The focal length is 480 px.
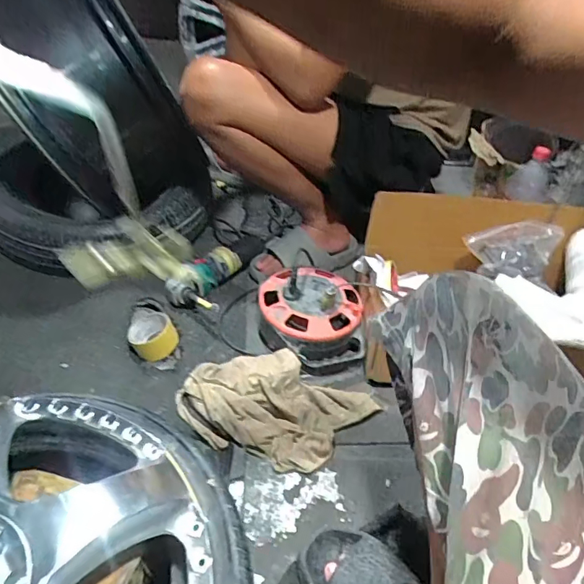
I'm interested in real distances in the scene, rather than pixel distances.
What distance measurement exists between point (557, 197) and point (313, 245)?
0.513 meters

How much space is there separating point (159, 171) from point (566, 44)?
984mm

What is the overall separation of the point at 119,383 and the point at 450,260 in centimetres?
70.4

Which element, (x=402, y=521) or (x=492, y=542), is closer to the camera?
(x=492, y=542)

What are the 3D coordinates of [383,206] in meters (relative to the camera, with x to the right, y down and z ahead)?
(0.173, -0.162, 0.901)

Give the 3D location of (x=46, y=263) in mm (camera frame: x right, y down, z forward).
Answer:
(-540, -63, 1052)

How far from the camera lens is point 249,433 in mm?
789

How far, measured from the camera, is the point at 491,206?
914 mm

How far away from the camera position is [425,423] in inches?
18.11

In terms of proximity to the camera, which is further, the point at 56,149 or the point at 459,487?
the point at 56,149

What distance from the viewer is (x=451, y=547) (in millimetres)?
358

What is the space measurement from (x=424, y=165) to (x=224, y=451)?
27.25 inches

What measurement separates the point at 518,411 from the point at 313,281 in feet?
1.998

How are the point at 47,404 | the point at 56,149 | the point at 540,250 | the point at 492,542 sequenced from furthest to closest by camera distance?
the point at 540,250 > the point at 56,149 > the point at 47,404 > the point at 492,542

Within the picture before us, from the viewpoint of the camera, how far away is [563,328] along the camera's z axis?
0.771m

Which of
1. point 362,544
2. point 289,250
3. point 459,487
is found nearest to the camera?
point 459,487

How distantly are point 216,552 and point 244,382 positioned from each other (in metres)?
0.351

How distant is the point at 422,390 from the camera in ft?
1.532

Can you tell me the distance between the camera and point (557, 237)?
945 millimetres

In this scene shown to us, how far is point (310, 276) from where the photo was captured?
3.226ft

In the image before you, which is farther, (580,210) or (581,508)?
(580,210)

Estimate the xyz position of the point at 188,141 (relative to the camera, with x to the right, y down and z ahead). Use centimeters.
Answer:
(-22.2, -32.1, 102.2)

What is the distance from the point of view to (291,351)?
861mm
